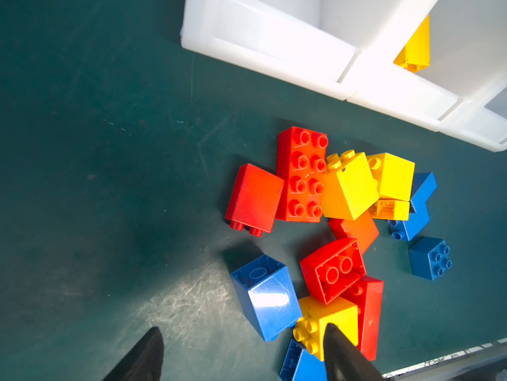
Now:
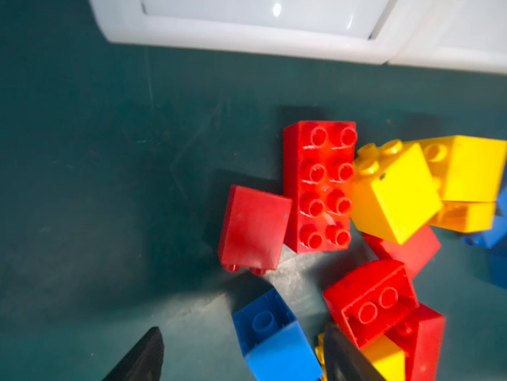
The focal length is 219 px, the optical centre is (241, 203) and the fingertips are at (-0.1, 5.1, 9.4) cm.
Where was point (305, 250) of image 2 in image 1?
[291, 218]
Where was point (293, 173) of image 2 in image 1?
[286, 161]
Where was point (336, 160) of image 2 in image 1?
[315, 156]
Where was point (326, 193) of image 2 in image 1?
[308, 178]
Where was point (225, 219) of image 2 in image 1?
[235, 189]
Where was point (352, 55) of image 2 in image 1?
[326, 91]
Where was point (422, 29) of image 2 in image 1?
[366, 83]
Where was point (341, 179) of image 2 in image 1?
[318, 169]
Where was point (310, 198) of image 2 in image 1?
[298, 179]
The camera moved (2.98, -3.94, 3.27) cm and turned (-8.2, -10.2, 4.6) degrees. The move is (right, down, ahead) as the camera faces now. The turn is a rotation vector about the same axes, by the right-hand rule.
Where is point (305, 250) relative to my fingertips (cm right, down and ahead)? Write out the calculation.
Same point in image 1: (291, 218)
Lens distortion: small
With the camera's turn undone = (291, 218) rotated by (8.2, 10.2, -4.6) degrees = (334, 181)
Parallax in y = 181 − 250 = -69 px
Pixels from centre = 181 − 203 = -22 px
Depth = (focal length × move down − pixels from centre × move ahead) / parallax = (219 × (-3.94) − (-22) × 3.27) / (-69) = (-862.86 − (-71.94)) / (-69) = -790.92 / (-69) = 11.5 cm
Right of the camera ≈ 3.4 cm
Down from the camera ≈ 2.3 cm
Offset = (right, down, depth) − fingertips = (3.4, 2.3, 11.5) − (-0.1, 5.1, 9.4) = (3.5, -2.8, 2.1) cm
Between the fingers? no
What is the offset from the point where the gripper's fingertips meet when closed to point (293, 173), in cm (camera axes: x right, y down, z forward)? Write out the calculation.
Same point in image 1: (286, 161)
Lens distortion: small
With the camera's turn undone = (286, 161) rotated by (8.2, 10.2, -4.6) degrees = (326, 118)
Parallax in y = 118 − 173 = -55 px
Pixels from centre = 118 − 203 = -85 px
Depth = (focal length × move down − pixels from centre × move ahead) / parallax = (219 × (-3.94) − (-85) × 3.27) / (-55) = (-862.86 − (-277.95)) / (-55) = -584.91 / (-55) = 10.6 cm
Right of the camera = (x − centre x) × depth / focal length = (293 − 241) × 10.6 / 219 = 2.5 cm
Down from the camera = (y − centre y) × depth / focal length = (173 − 203) × 10.6 / 219 = -1.5 cm
Offset = (right, down, depth) − fingertips = (2.5, -1.5, 10.6) − (-0.1, 5.1, 9.4) = (2.6, -6.6, 1.2) cm
Between the fingers? no
